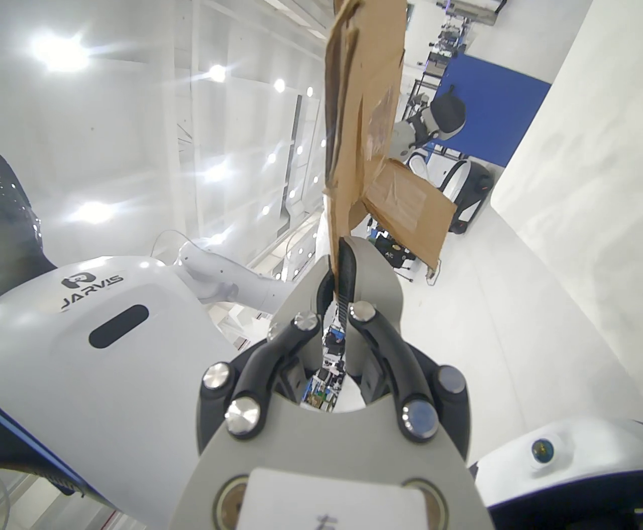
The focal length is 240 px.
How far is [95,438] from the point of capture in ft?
0.682

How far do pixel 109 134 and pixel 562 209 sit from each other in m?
4.379

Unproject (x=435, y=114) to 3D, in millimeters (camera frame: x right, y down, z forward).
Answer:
(141, -181, 319)

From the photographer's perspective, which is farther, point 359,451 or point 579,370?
point 579,370

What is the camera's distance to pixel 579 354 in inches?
28.46

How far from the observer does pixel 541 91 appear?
1.003 meters

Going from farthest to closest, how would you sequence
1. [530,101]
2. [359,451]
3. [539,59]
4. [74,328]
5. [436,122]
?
[539,59] > [530,101] > [436,122] > [74,328] > [359,451]

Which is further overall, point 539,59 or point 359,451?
point 539,59

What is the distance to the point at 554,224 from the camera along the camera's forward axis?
0.321 meters

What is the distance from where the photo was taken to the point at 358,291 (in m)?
0.094

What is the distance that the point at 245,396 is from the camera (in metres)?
0.060

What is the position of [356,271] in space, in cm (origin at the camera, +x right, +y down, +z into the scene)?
(1.1, 0.9, 9.8)

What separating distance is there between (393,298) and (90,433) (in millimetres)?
332

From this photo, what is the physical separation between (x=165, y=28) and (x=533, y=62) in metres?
4.332

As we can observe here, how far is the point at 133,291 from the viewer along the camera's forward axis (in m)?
0.297

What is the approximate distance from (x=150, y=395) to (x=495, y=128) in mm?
1500

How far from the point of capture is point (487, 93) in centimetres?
107.0
